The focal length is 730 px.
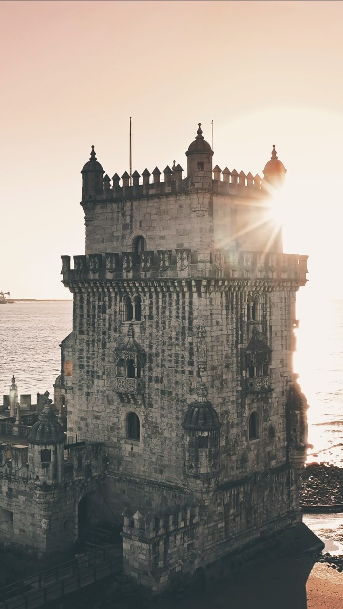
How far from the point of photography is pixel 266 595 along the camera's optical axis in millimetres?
40344

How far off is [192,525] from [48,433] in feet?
30.8

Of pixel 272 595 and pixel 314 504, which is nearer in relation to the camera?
pixel 272 595

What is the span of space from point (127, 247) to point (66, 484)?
14.6 metres

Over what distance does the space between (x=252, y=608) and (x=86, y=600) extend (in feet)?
28.7

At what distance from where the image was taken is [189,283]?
133 ft

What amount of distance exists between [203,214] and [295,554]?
22081mm

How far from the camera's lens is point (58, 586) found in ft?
125

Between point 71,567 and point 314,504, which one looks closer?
point 71,567

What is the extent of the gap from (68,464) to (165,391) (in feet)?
23.5

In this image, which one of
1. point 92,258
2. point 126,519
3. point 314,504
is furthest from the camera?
point 314,504

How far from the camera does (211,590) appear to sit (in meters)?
39.9

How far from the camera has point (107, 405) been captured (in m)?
45.1

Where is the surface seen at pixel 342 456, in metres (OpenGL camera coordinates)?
(18.45, -16.35, -79.06)

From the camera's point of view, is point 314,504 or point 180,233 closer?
point 180,233

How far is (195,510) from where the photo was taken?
132 ft

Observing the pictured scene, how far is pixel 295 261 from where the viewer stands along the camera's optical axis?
4809 centimetres

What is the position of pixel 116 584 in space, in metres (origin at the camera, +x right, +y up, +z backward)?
(-2.88, -14.57, -38.12)

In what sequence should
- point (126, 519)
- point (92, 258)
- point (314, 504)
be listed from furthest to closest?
point (314, 504), point (92, 258), point (126, 519)

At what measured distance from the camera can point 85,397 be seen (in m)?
46.4

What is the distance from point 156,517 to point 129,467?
612cm

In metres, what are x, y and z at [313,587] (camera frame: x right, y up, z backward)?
(8.11, -16.22, -41.97)

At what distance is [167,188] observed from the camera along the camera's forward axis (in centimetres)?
4266
